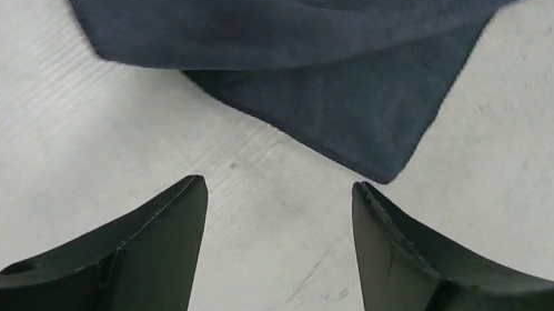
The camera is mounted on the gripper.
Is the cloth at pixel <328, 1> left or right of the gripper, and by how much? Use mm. 24 millimeters right
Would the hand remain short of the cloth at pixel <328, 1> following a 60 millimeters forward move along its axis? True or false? True
